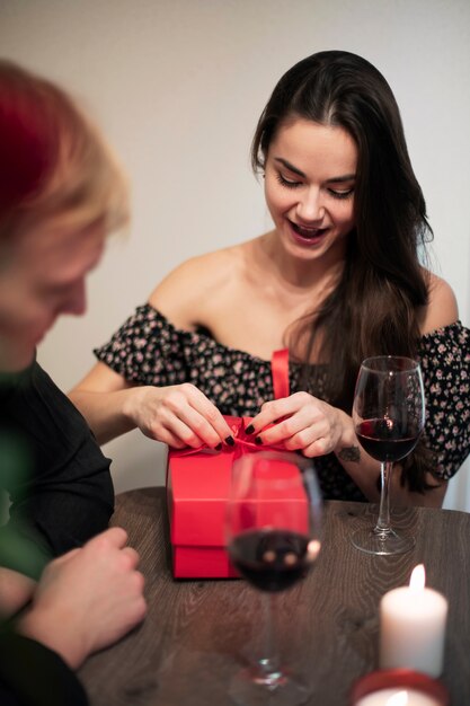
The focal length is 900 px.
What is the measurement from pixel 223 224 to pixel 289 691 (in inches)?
67.1

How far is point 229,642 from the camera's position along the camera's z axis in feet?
3.47

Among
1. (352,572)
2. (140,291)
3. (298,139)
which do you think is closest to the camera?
(352,572)

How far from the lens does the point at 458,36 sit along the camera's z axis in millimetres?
2277

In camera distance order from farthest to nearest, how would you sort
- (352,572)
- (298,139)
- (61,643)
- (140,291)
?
(140,291)
(298,139)
(352,572)
(61,643)

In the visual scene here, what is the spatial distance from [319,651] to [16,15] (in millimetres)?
2052

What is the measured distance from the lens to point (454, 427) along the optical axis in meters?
1.75

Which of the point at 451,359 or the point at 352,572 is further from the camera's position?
the point at 451,359

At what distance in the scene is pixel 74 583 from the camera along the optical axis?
1084 mm

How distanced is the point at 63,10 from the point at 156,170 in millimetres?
492

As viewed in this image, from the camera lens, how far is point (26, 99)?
919 mm

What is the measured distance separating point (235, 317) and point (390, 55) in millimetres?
890

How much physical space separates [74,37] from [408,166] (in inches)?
47.3

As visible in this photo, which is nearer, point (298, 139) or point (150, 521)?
point (150, 521)

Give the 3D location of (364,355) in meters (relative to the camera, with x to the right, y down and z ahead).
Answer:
(0.25, 0.01, 1.74)

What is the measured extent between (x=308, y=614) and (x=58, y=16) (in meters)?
1.91

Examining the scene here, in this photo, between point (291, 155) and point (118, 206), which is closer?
point (118, 206)

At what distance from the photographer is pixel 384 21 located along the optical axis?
2.29 m

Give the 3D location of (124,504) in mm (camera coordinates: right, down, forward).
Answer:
(-175, 240, 1426)

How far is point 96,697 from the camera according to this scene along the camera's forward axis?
961 millimetres

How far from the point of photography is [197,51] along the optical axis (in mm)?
2406

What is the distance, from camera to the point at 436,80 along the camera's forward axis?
230 cm

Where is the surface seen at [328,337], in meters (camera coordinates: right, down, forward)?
(0.19, -0.03, 1.81)
